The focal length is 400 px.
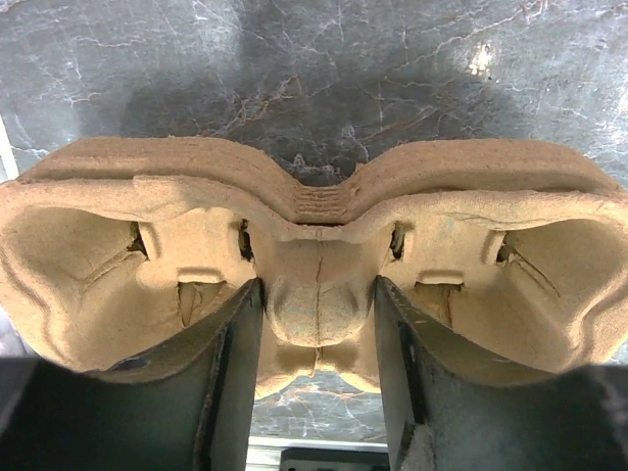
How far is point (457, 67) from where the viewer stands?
0.508ft

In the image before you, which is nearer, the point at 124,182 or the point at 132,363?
the point at 132,363

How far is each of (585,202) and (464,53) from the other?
7.8cm

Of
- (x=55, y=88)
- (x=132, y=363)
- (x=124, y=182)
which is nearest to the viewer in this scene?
(x=132, y=363)

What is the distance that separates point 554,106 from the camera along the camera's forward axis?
163mm

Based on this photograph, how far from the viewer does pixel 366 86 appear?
15.9 centimetres

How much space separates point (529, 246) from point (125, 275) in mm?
164

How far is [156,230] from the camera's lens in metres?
0.163

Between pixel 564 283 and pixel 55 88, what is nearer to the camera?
pixel 564 283

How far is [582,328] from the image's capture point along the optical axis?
13.8 centimetres

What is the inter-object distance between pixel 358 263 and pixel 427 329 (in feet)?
0.141

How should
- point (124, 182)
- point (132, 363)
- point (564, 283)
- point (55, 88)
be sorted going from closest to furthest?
point (132, 363) < point (124, 182) < point (564, 283) < point (55, 88)

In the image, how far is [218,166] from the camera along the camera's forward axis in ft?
0.387

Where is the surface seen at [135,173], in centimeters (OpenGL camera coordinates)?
(-5.1, 1.8, -11.6)

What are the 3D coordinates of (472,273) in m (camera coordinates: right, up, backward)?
(0.071, -0.017, -0.177)

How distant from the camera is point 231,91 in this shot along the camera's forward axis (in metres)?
0.161

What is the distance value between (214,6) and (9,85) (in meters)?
0.090

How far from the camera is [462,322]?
0.175 metres

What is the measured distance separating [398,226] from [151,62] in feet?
0.383

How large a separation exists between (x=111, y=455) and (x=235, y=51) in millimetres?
143

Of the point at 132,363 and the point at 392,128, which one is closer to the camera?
the point at 132,363

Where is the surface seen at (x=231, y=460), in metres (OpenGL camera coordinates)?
(-0.019, -0.052, -0.092)

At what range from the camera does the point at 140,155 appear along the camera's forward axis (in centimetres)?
11.8
